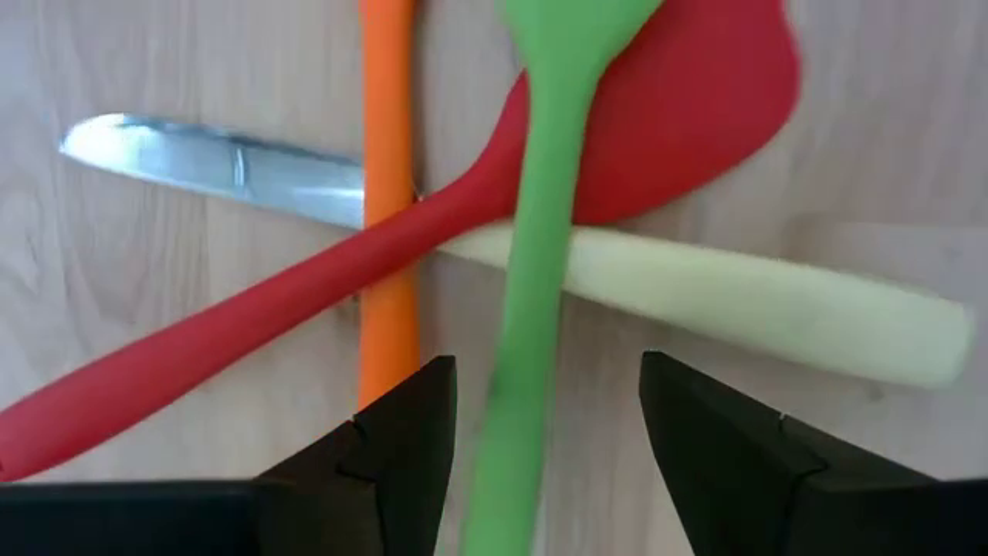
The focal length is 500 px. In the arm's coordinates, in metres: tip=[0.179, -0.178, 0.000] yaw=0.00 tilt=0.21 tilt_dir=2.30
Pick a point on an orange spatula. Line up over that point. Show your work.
Orange spatula: at (389, 322)
Going straight down, the gripper lands at: (544, 370)
Error right in the picture: about -0.035 m
Error up in the picture: about 0.010 m
Picture right, in the arm's axes = (cos(yaw), sin(yaw)) = (cos(0.00), sin(0.00)) = (1.000, 0.000)
Picture up, in the arm's axes = (-sin(yaw), cos(yaw)) = (0.000, 1.000)
Move = error right * picture right + error up * picture up = -0.035 * (1.000, 0.000) + 0.010 * (0.000, 1.000) = (-0.035, 0.010) m
Target = tip + move = (0.179, -0.178) + (-0.035, 0.010) = (0.144, -0.168) m
Length of the move = sqrt((-0.035)^2 + 0.010^2) = 0.036 m
Already lined up (within 0.02 m)? 0.036 >= 0.02, so no
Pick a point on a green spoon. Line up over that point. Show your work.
Green spoon: at (531, 264)
Going straight down, the gripper lands at: (544, 370)
Error right in the picture: about -0.002 m
Error up in the picture: about 0.024 m
Picture right, in the arm's axes = (cos(yaw), sin(yaw)) = (cos(0.00), sin(0.00)) = (1.000, 0.000)
Picture up, in the arm's axes = (-sin(yaw), cos(yaw)) = (0.000, 1.000)
Move = error right * picture right + error up * picture up = -0.002 * (1.000, 0.000) + 0.024 * (0.000, 1.000) = (-0.002, 0.024) m
Target = tip + move = (0.179, -0.178) + (-0.002, 0.024) = (0.177, -0.154) m
Length of the move = sqrt((-0.002)^2 + 0.024^2) = 0.024 m
Already lined up (within 0.02 m)? 0.024 >= 0.02, so no
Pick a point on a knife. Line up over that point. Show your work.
Knife: at (216, 162)
Going straight down, the gripper lands at: (544, 370)
Error right in the picture: about -0.085 m
Error up in the picture: about 0.046 m
Picture right, in the arm's axes = (cos(yaw), sin(yaw)) = (cos(0.00), sin(0.00)) = (1.000, 0.000)
Picture up, in the arm's axes = (-sin(yaw), cos(yaw)) = (0.000, 1.000)
Move = error right * picture right + error up * picture up = -0.085 * (1.000, 0.000) + 0.046 * (0.000, 1.000) = (-0.085, 0.046) m
Target = tip + move = (0.179, -0.178) + (-0.085, 0.046) = (0.094, -0.132) m
Length of the move = sqrt((-0.085)^2 + 0.046^2) = 0.097 m
Already lined up (within 0.02 m)? 0.097 >= 0.02, so no
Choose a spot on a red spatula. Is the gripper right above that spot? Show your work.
Red spatula: at (619, 139)
Going straight down, the gripper lands at: (544, 370)
Error right in the picture: about 0.015 m
Error up in the picture: about 0.049 m
Picture right, in the arm's axes = (cos(yaw), sin(yaw)) = (cos(0.00), sin(0.00)) = (1.000, 0.000)
Picture up, in the arm's axes = (-sin(yaw), cos(yaw)) = (0.000, 1.000)
Move = error right * picture right + error up * picture up = 0.015 * (1.000, 0.000) + 0.049 * (0.000, 1.000) = (0.015, 0.049) m
Target = tip + move = (0.179, -0.178) + (0.015, 0.049) = (0.194, -0.129) m
Length of the move = sqrt(0.015^2 + 0.049^2) = 0.051 m
Lined up (within 0.02 m)? 0.051 >= 0.02, so no
